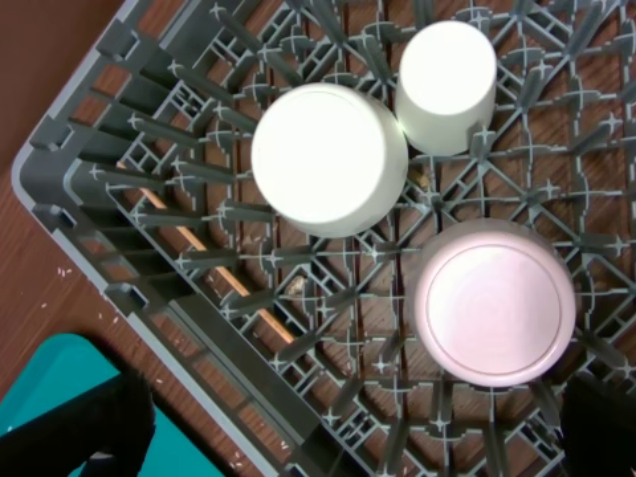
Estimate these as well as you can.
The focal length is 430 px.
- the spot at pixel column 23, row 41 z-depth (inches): 17.1
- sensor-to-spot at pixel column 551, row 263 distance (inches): 10.0
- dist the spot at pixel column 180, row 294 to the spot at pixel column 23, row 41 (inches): 11.4
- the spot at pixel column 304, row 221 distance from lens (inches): 12.0
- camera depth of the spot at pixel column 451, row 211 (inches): 13.8
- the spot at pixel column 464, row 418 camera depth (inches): 13.9
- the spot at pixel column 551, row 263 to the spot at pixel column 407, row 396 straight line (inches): 7.0
